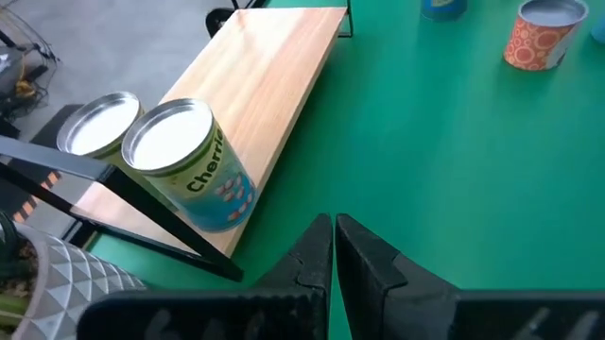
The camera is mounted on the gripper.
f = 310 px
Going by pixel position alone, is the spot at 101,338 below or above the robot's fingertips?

In the camera image, the spot at 101,338 is below the robot's fingertips.

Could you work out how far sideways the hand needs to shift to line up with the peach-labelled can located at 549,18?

Should be 26.2 cm to the right.

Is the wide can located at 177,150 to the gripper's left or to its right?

Easy: left.

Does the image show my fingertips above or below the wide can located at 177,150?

In the image, the fingertips are below the wide can located at 177,150.

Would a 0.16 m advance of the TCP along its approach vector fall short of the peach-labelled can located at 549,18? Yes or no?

Yes.

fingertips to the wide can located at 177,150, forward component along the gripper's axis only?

About 9.7 cm, forward only.

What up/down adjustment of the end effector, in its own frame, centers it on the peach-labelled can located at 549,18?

You'd move 10.2 cm up.

